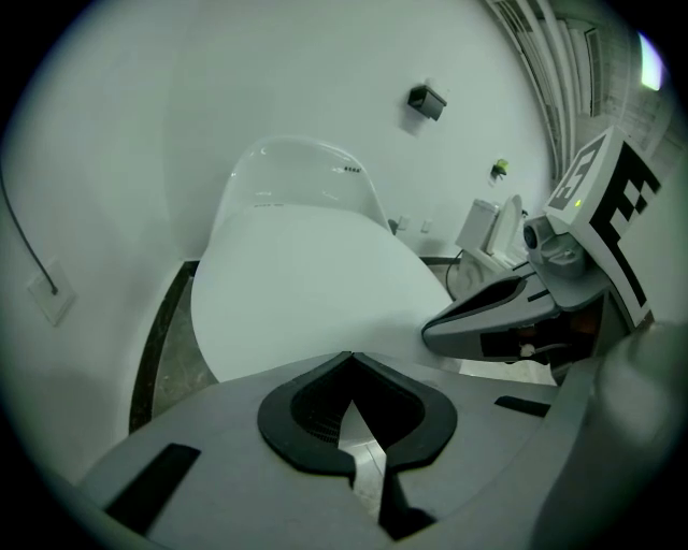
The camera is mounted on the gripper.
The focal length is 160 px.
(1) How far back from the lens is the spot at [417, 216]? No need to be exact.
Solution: 1051 millimetres.
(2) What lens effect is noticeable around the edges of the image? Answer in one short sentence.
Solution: The image has fisheye distortion, with curved lines and dark corners.
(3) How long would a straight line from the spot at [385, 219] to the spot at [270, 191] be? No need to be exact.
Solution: 307 millimetres.
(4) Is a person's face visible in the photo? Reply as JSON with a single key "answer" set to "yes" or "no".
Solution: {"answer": "no"}
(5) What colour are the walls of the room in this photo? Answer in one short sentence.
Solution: The walls are plain white, with a slight greenish tint in the image.
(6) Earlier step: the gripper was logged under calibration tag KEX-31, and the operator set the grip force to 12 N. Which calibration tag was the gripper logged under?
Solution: KEX-31
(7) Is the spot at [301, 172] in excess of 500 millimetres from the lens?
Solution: No.
